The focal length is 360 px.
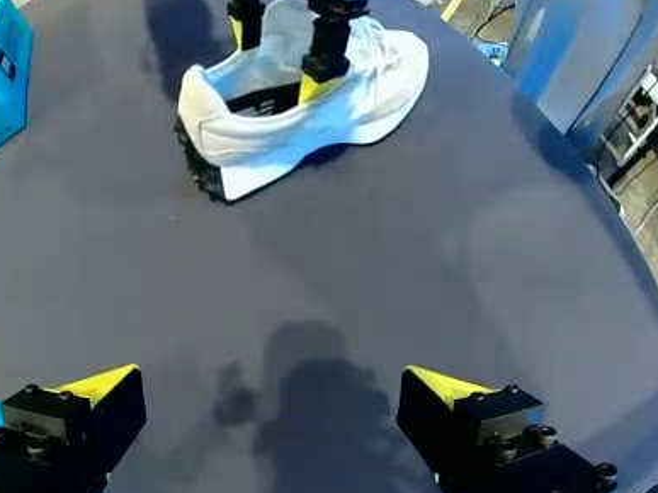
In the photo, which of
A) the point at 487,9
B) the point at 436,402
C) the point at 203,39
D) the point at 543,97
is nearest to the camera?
the point at 436,402

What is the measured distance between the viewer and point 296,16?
282 mm

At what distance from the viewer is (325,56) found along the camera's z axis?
21.9 centimetres

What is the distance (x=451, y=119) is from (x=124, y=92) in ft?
1.35

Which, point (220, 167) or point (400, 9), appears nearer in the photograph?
point (220, 167)

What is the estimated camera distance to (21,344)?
263 millimetres

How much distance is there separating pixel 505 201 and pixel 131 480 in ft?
1.46

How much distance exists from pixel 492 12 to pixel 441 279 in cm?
222.7

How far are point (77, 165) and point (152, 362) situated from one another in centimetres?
25.8

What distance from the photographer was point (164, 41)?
428mm

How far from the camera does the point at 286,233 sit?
320 millimetres

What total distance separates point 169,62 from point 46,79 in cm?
24.7

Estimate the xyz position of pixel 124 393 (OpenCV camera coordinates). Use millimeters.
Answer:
(-54, 41, 80)

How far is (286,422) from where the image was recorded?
0.859ft

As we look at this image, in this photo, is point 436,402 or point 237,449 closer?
point 436,402

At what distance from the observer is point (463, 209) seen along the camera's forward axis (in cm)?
33.6

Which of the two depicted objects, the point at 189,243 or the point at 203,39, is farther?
the point at 203,39

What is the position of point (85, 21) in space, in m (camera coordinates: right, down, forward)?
(-0.450, -0.440, 0.471)

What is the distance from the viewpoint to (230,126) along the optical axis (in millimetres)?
258

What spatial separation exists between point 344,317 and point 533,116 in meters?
0.35

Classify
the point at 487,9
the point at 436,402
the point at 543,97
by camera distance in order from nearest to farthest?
1. the point at 436,402
2. the point at 543,97
3. the point at 487,9

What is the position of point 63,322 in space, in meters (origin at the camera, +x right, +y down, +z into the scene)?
(-0.257, 0.078, 0.277)

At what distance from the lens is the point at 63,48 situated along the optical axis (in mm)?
439
